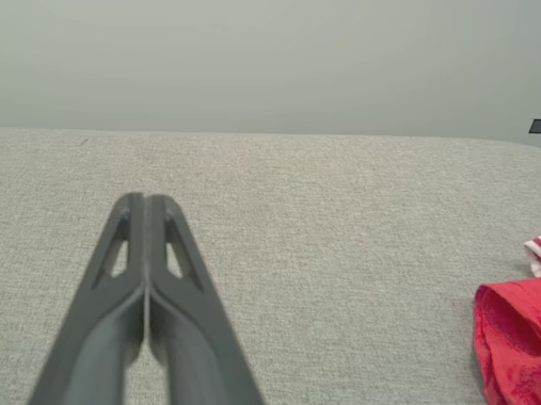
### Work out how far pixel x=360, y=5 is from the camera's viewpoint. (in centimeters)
I'd estimate 63.1 centimeters.

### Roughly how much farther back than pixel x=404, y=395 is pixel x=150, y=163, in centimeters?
About 14.8 centimeters further away.

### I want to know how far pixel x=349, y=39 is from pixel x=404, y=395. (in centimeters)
I get 46.8 centimeters.

